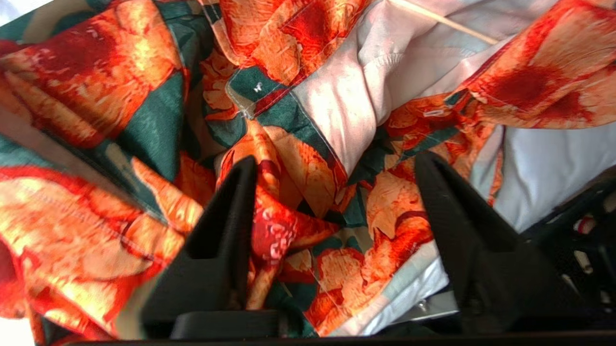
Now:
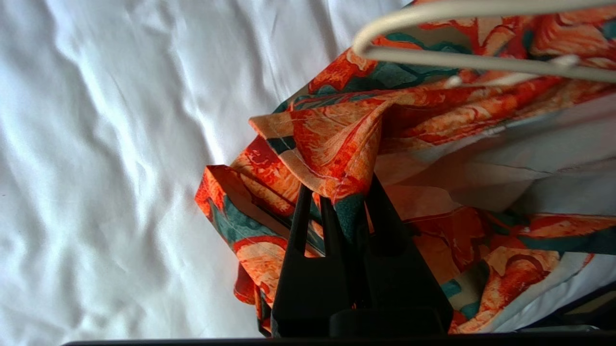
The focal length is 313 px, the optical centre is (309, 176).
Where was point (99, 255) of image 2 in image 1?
out of view
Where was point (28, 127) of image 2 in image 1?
out of view
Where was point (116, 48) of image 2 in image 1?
out of view
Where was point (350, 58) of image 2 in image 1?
out of view
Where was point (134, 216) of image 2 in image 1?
out of view
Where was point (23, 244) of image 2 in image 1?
out of view
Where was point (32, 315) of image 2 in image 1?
out of view
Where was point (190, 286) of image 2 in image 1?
out of view
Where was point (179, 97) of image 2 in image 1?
out of view
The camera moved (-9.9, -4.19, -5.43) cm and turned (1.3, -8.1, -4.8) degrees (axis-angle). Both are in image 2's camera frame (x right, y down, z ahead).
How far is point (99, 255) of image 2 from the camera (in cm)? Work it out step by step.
Same point in image 1: out of view, so can't triangulate
Depth by eye ≈ 23.1 cm
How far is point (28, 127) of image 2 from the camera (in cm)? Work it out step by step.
Same point in image 1: out of view, so can't triangulate
Depth by eye ≈ 21.2 cm
